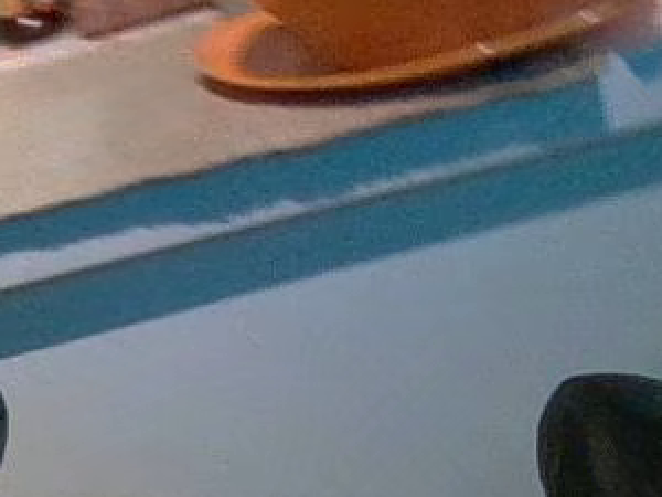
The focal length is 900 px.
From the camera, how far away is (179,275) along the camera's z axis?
385mm

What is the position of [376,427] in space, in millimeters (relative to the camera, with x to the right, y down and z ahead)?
(21, 89, 444)

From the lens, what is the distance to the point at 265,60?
0.437 m

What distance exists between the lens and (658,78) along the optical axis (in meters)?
0.390

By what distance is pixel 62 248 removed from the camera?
0.366m

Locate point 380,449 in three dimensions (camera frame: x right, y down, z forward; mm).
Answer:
(24, 101, 450)

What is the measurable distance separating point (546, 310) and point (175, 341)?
17.5 cm

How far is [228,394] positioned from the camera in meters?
0.415

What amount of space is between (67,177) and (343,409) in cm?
17.1

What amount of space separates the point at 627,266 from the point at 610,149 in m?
0.060

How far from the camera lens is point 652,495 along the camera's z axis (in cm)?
8.6

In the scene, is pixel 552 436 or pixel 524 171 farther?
pixel 524 171

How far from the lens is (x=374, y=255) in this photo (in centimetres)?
40.5

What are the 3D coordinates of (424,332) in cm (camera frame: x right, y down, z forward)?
(4.3, 4.0, 42.8)

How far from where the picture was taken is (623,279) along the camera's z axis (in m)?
0.440

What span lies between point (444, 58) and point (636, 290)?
0.153 meters

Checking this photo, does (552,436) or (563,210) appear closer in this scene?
(552,436)

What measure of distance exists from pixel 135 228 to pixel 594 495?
0.967 feet

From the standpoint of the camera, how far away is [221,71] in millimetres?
430

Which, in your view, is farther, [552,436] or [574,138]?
[574,138]

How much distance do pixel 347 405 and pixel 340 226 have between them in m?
0.094
